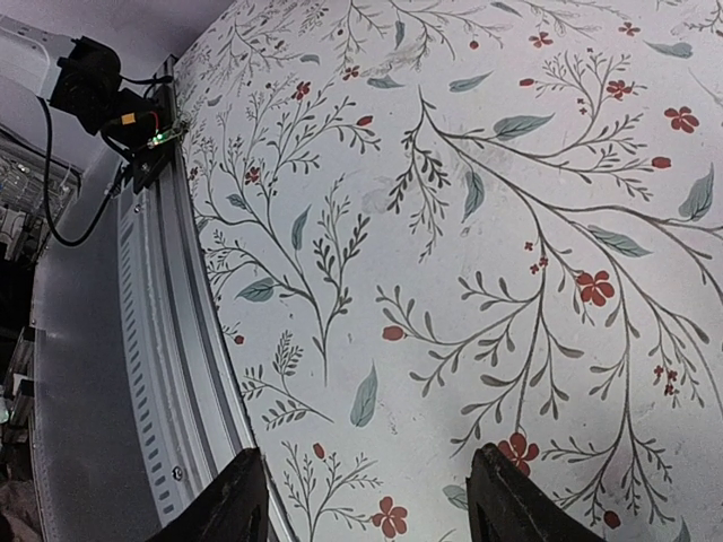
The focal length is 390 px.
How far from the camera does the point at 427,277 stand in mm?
175

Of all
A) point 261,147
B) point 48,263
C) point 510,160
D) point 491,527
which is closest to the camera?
point 491,527

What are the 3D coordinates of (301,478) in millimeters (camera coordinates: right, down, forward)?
(-32, 107, 175)

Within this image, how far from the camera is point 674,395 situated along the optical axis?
0.105 m

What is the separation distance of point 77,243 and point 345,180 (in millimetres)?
489

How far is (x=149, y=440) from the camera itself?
24.6 centimetres

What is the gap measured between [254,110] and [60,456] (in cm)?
48.2

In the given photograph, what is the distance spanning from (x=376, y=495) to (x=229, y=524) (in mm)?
105

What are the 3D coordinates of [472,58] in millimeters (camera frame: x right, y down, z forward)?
(65, -125, 200)

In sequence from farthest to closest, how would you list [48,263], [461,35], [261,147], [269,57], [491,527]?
[48,263] > [269,57] > [261,147] > [461,35] > [491,527]

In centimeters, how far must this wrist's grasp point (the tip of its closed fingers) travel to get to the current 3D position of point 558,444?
8.1

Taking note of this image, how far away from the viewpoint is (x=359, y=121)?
230mm

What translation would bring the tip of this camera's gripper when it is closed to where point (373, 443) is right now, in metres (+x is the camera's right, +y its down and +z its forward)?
(0.003, 0.027, 0.069)

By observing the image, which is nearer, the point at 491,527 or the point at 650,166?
the point at 491,527

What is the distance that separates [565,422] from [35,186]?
92.4 cm

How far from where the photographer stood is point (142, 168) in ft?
1.218

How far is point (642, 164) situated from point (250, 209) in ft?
0.777

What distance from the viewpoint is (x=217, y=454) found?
0.209 m

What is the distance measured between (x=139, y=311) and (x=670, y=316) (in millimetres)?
369

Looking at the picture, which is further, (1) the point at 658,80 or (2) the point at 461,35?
(2) the point at 461,35

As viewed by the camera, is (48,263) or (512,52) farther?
(48,263)

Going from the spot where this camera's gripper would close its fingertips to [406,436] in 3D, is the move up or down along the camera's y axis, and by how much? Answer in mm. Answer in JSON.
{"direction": "down", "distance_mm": 21}

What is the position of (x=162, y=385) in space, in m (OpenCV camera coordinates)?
(-0.152, 0.089, 0.255)

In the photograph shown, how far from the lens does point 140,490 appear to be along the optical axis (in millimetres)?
238

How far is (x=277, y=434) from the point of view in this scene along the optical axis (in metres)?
0.191

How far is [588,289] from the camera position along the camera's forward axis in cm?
13.6

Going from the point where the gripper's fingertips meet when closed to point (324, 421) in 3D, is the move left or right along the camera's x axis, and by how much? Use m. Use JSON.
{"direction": "left", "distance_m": 0.020}
